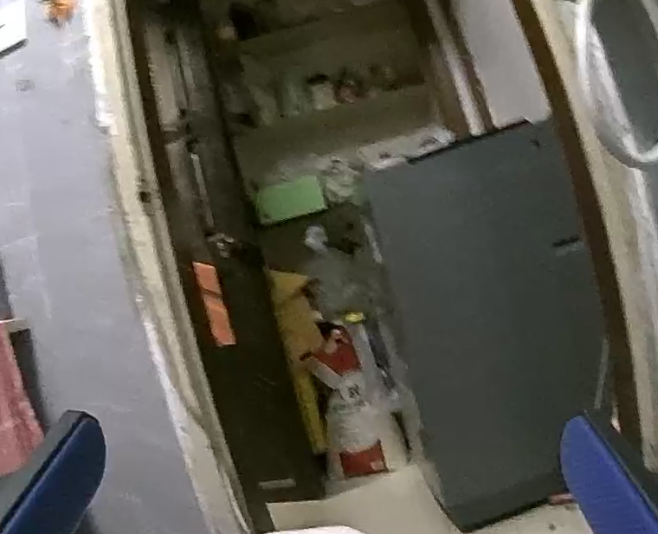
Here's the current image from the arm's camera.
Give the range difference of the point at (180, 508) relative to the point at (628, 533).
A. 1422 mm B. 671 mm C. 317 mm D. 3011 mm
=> B
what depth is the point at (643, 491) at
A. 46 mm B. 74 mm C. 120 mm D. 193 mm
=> B
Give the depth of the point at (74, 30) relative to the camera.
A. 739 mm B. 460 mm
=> A
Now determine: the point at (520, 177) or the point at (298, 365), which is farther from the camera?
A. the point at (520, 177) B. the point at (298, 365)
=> B
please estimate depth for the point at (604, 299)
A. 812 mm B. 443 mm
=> A
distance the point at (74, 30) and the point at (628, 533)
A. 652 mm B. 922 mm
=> B
